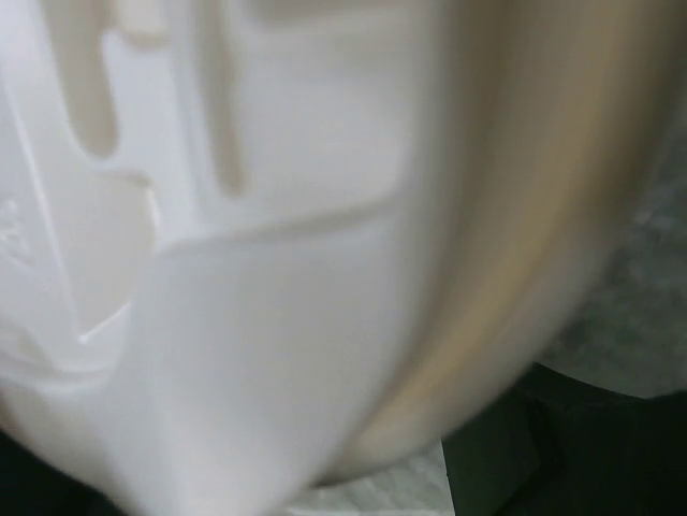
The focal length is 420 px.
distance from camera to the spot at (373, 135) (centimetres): 14.0
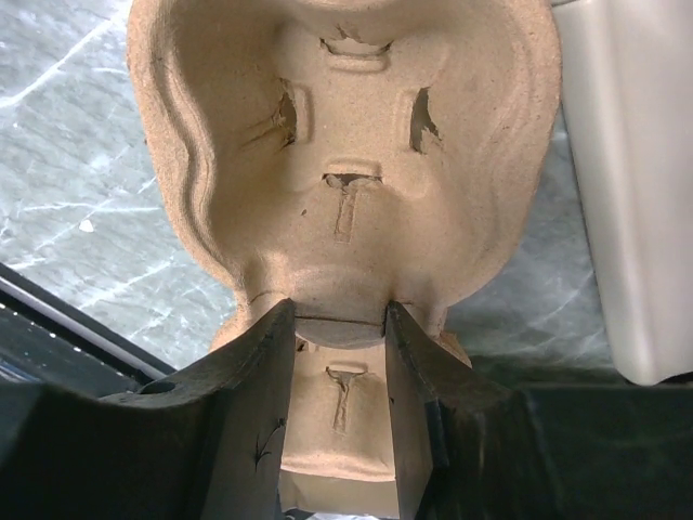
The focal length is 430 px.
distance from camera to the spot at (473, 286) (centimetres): 13.1
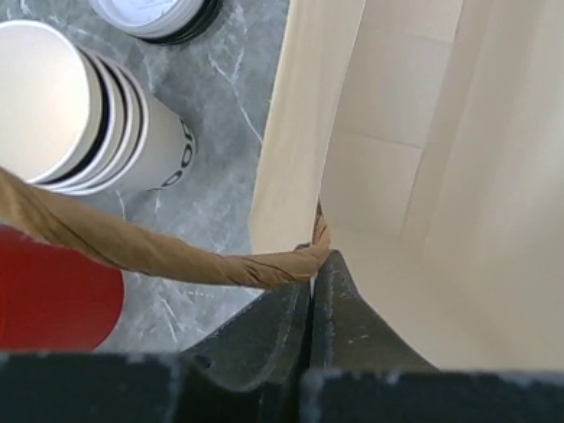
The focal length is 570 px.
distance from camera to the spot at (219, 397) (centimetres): 4.3
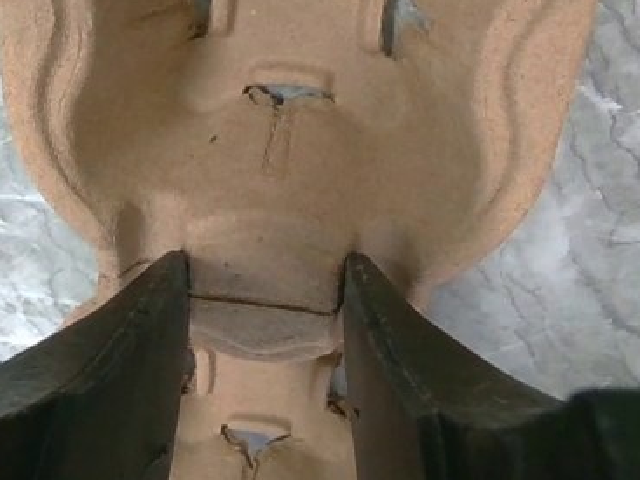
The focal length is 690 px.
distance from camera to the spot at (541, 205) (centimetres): 18.3
